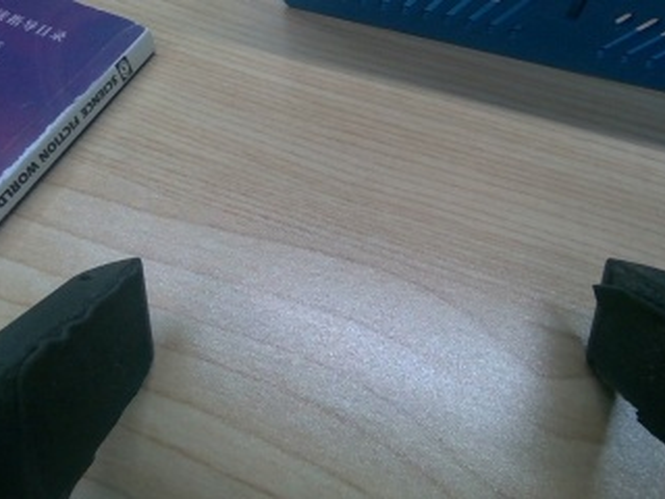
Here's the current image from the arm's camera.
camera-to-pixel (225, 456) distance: 3.4 inches
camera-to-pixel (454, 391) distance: 3.6 inches
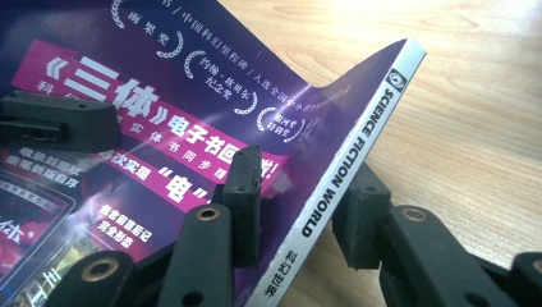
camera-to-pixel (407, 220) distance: 2.5 inches
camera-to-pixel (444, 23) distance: 6.9 inches
